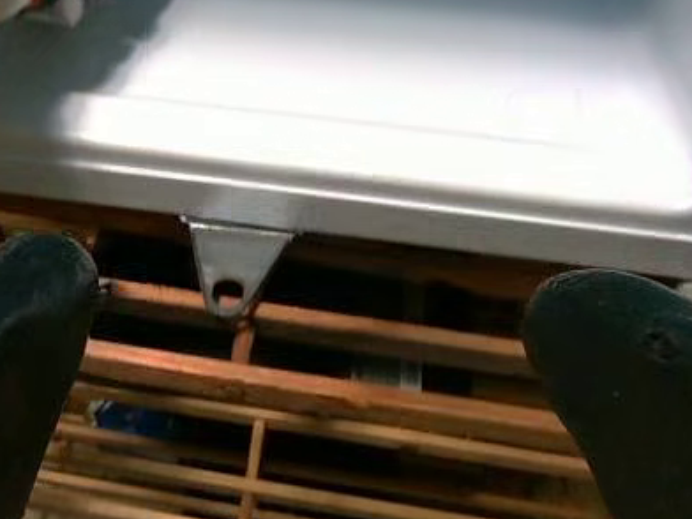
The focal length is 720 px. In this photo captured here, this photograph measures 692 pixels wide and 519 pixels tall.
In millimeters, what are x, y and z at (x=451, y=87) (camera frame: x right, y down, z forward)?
(41, -69, 288)

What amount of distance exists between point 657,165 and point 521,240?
0.053m

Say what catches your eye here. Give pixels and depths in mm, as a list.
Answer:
- small metal bracket (230, 274): 266 mm

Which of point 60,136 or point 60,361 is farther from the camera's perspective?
point 60,136

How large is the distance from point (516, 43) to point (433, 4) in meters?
0.043

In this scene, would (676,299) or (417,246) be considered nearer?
(676,299)

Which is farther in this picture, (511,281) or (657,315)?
(511,281)

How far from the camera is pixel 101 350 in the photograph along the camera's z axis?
0.241 meters

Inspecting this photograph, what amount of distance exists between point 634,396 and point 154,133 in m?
0.213

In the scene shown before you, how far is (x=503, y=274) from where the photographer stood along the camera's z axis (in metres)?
0.287

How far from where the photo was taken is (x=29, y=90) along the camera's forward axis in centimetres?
26.6

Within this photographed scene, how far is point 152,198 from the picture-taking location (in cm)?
26.8

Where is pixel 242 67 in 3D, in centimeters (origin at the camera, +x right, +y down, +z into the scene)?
(-4.2, -7.8, 28.5)

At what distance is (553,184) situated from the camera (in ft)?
0.853

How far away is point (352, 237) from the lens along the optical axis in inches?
11.01

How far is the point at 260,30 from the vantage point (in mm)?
302

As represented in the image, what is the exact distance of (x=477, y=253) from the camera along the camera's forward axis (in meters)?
0.284

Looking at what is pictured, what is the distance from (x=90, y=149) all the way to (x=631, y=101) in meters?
0.208
